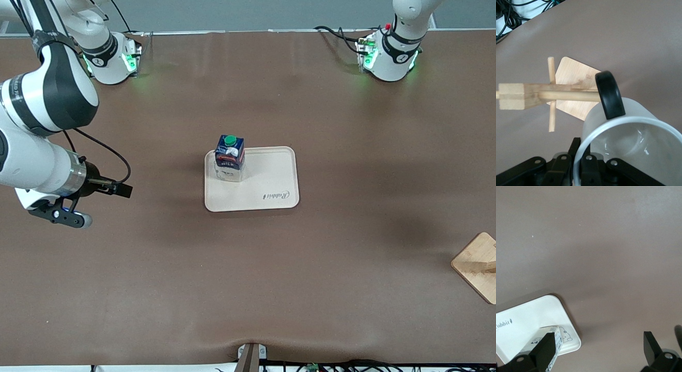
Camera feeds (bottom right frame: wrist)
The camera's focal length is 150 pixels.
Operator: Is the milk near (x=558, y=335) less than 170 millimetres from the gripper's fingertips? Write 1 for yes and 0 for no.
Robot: 0
